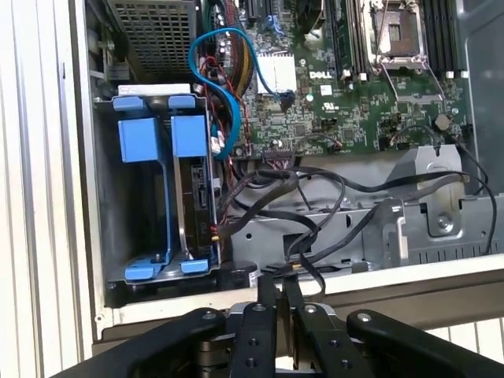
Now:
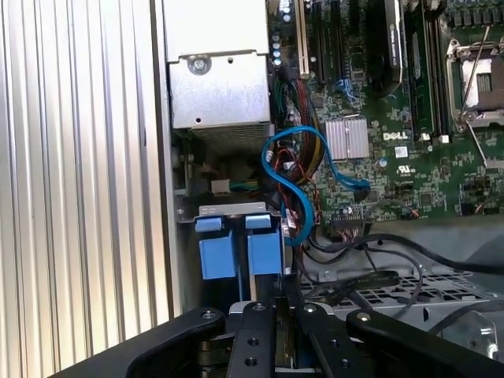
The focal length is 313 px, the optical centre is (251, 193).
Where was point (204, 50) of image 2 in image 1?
out of view
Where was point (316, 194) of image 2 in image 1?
[247, 128]
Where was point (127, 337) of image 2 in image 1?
[43, 284]
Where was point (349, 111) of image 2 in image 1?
[277, 48]
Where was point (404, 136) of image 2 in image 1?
[328, 76]
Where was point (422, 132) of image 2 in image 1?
[343, 69]
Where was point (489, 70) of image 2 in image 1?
[398, 22]
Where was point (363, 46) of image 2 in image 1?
out of view
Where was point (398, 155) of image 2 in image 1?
[323, 93]
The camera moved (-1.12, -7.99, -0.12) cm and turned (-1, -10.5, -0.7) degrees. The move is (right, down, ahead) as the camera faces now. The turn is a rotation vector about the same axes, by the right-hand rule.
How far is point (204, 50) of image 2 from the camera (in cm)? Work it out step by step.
Same point in image 1: out of view, so can't triangulate
Depth ≈ 19.6 cm
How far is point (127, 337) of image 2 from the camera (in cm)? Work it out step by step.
Same point in image 1: (43, 284)
Lens distortion: small
With the camera's turn undone = (43, 284) rotated by (1, 10.5, 0.7) degrees = (117, 268)
Disparity in y = 268 - 337 = -69 px
Pixels from centre = 268 - 193 = 75 px
Depth = (focal length × move down - pixels from centre × move ahead) / disparity = (313 × (-7.99) - 75 × (-0.12)) / (-69) = (-2500.87 - (-9)) / (-69) = -2491.87 / (-69) = 36.1 cm
